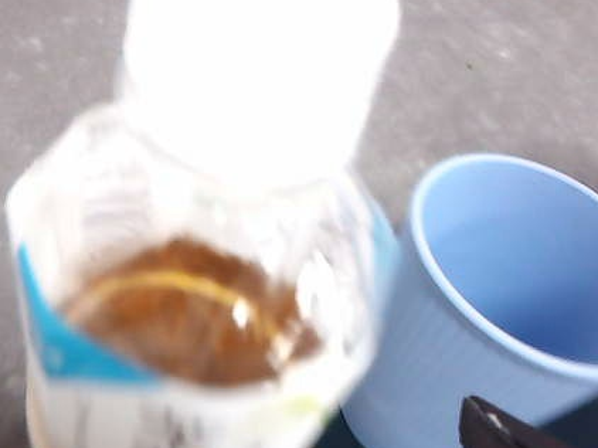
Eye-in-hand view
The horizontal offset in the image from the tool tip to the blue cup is 11 centimeters to the right.
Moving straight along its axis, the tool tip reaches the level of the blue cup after 12 centimeters.
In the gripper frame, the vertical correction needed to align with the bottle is 4 centimeters up.
